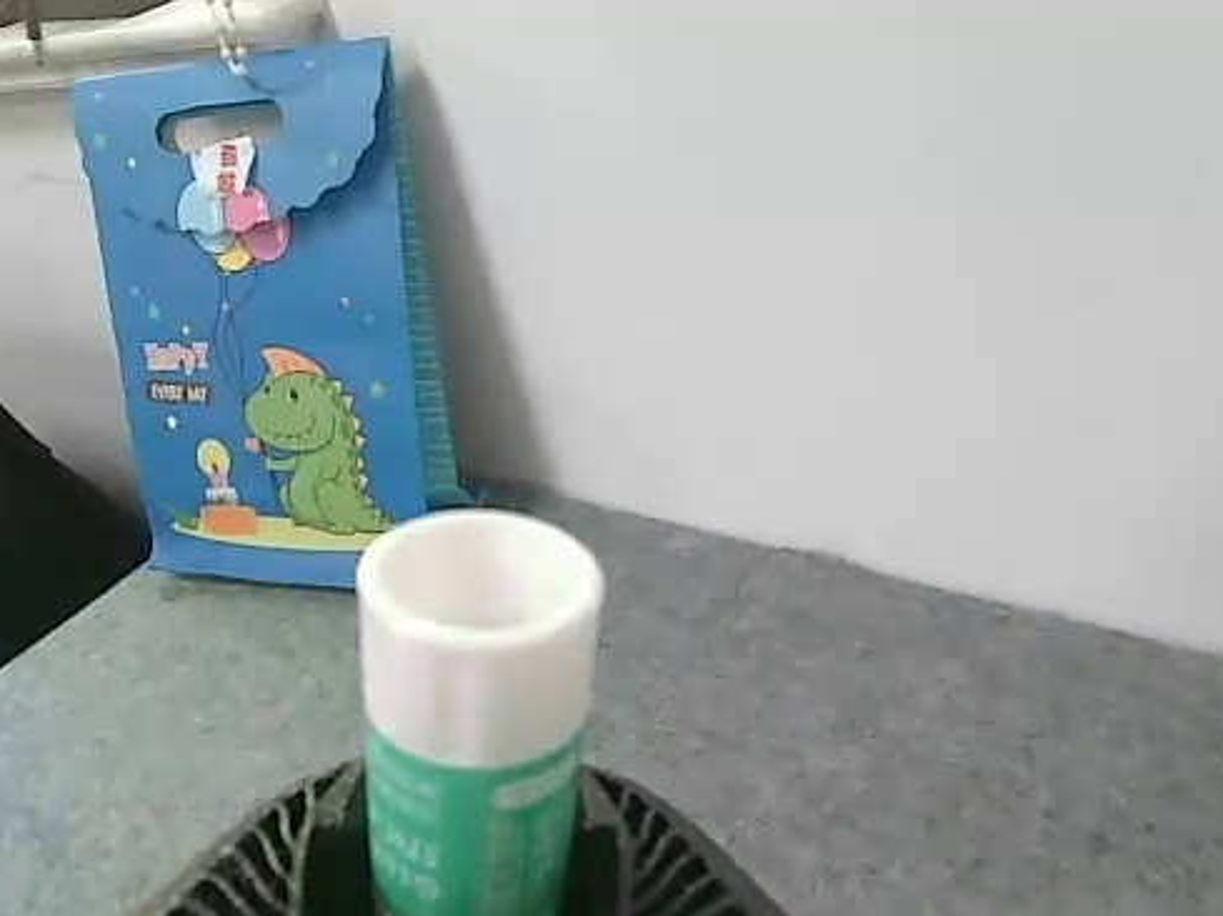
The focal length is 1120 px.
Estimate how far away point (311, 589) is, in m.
0.611
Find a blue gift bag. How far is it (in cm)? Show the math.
Location: (286, 299)
Opposite edges: (230, 52), (326, 587)
Size in pixels = √((326 - 230)² + (587 - 52)²) = 544 px
True size ≈ 26.8 cm
Depth = focal length × true size / size in pixels = 1120 × 26.8 / 544 = 55.2 cm
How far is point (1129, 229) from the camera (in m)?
0.386
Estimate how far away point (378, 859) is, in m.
0.118
